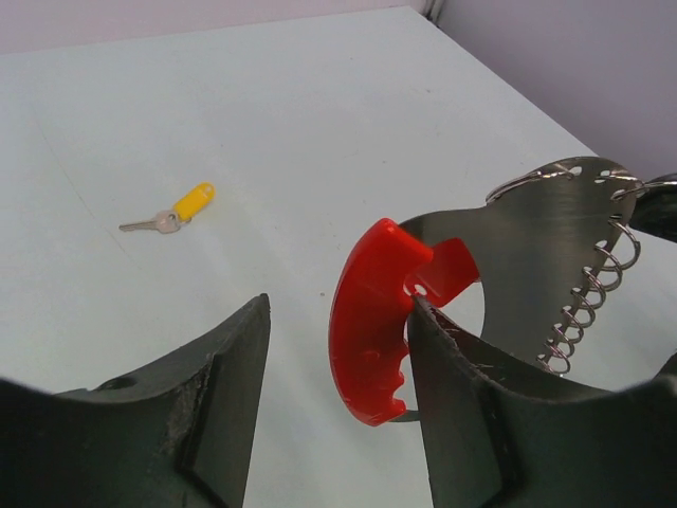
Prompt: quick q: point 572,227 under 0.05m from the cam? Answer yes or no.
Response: No

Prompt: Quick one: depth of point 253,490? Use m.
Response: Approximately 0.284m

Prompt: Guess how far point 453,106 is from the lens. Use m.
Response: Approximately 0.624m

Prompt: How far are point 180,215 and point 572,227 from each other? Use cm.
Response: Approximately 35.6cm

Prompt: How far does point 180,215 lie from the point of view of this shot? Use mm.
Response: Approximately 395mm

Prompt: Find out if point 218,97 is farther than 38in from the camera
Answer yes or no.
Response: No

